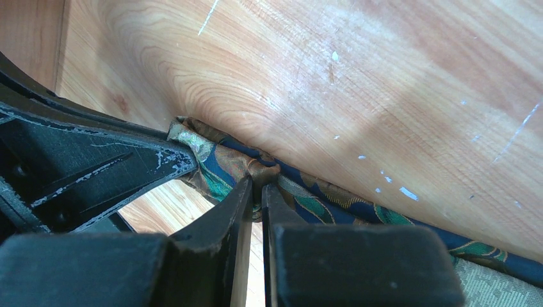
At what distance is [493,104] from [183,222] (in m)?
0.206

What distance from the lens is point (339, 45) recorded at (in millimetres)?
117

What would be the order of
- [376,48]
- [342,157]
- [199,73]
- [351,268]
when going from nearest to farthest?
[351,268] → [376,48] → [342,157] → [199,73]

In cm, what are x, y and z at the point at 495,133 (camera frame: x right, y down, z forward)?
(8.5, -0.7, 10.1)

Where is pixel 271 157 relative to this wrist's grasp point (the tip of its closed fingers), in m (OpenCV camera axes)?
(0.007, -0.015, 0.004)

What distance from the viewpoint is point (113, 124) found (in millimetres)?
150

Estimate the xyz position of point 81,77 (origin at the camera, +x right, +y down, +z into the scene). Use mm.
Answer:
(-150, -60, 218)

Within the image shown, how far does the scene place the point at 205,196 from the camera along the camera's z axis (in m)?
0.171

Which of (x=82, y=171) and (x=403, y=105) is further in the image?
(x=82, y=171)

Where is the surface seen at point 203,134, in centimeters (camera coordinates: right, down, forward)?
(-3.9, -1.0, 16.4)

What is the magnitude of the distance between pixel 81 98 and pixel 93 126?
12.0 centimetres

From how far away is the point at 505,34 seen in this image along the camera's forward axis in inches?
3.58

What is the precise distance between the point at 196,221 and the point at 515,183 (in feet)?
0.389

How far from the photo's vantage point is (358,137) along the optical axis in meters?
0.127

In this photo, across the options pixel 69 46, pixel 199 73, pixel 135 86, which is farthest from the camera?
pixel 69 46

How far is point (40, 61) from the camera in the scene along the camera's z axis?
213 millimetres

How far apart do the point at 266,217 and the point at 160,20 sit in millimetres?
134

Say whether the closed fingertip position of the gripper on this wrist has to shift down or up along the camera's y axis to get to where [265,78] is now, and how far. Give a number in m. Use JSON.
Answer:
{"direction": "up", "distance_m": 0.055}

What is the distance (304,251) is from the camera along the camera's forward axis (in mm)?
32

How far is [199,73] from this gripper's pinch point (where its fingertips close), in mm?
73

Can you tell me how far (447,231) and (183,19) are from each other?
17.0 centimetres

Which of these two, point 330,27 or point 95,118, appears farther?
point 95,118

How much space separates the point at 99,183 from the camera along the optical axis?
0.148m

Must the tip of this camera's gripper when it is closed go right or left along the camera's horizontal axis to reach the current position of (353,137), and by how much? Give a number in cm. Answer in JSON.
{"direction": "right", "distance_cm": 4.6}

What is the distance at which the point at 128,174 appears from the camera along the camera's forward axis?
0.153 metres

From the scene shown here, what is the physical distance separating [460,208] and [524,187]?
23 mm
